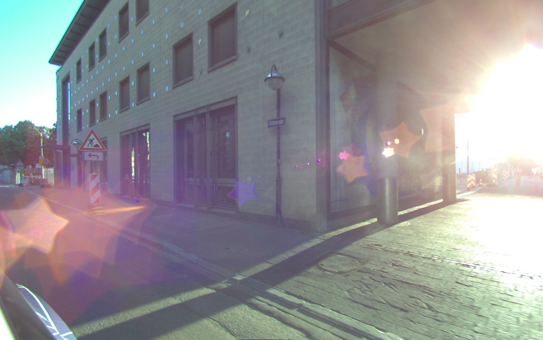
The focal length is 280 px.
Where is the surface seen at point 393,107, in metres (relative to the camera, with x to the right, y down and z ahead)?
(3.13, -1.47, 7.00)

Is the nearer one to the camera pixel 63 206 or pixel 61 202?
pixel 63 206

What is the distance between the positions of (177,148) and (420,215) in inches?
336

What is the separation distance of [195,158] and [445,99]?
10528mm

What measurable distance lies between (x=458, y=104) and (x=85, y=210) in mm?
16526

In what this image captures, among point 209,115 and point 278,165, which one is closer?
point 278,165

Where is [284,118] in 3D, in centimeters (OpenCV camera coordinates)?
(40, -116, 661)

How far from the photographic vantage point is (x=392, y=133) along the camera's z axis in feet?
22.9

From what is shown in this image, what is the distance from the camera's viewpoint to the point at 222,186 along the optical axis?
930cm

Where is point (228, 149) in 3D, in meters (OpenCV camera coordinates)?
(-2.67, -1.30, 19.25)

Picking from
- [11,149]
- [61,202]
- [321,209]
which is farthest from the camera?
[11,149]

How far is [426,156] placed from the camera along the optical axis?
448 inches

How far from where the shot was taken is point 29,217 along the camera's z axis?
31.4ft

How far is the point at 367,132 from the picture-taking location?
760 cm

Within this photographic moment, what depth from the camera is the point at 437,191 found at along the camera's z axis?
41.1 ft

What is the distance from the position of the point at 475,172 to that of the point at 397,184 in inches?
735

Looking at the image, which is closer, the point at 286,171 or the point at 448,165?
the point at 286,171

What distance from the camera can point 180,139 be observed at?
1073cm

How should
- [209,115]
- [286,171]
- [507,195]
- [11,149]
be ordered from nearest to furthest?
[286,171]
[209,115]
[507,195]
[11,149]

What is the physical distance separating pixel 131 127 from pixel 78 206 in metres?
4.13

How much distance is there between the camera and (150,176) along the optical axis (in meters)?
12.1

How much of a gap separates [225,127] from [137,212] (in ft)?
14.8

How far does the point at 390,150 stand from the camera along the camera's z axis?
22.8 ft
